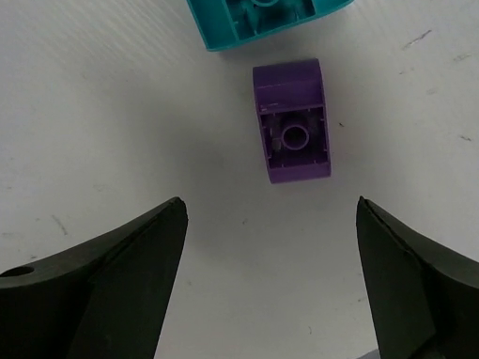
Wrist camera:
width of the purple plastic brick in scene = 1.2 in
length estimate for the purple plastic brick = 2.3 in
